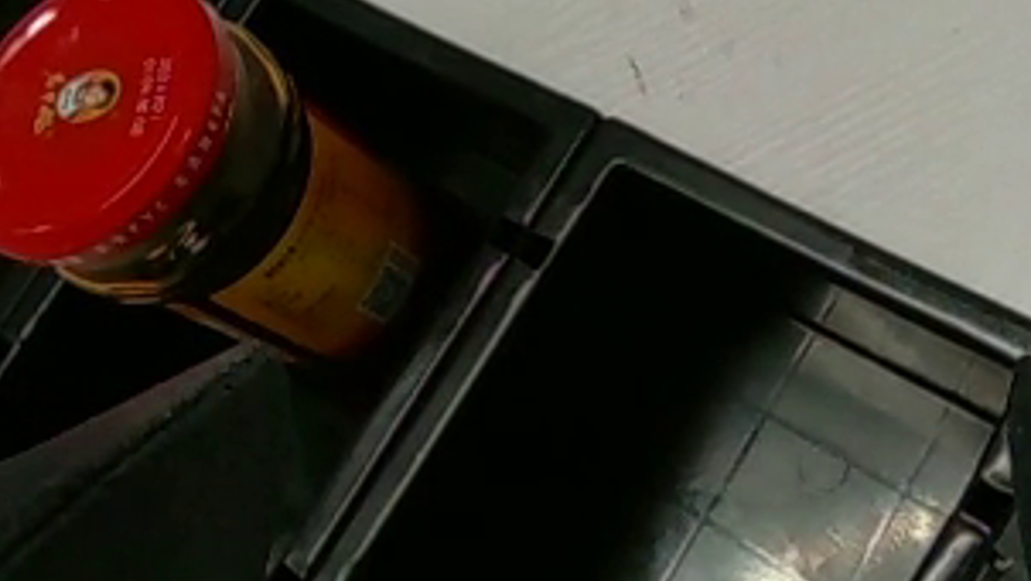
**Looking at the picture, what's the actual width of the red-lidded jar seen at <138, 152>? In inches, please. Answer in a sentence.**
The red-lidded jar seen at <138, 152> has a width of 2.3 inches.

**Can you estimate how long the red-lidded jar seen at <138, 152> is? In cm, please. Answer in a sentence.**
Lengthwise, the red-lidded jar seen at <138, 152> comes in at around 10.4 centimetres.

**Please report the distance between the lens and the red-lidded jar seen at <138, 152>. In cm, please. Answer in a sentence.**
Looking through the camera, the red-lidded jar seen at <138, 152> is about 26.1 centimetres away.

